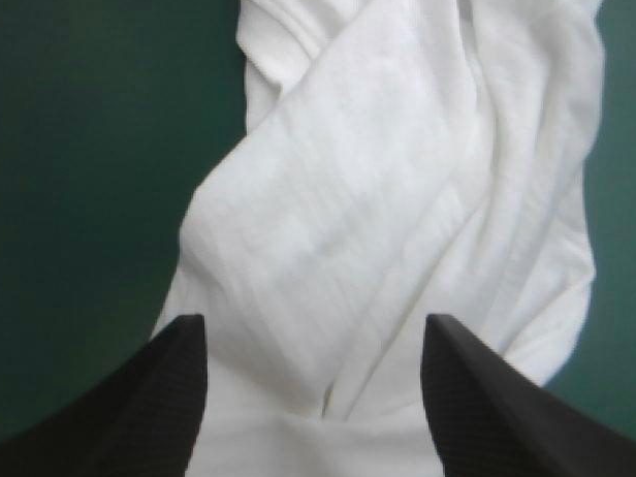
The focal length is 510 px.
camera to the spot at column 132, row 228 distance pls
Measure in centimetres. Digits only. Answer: 21.3
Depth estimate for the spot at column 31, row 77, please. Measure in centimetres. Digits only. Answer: 21.7
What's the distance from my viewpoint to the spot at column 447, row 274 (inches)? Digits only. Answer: 7.7
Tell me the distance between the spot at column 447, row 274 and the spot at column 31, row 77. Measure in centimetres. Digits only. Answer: 19.1
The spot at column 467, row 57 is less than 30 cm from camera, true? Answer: yes
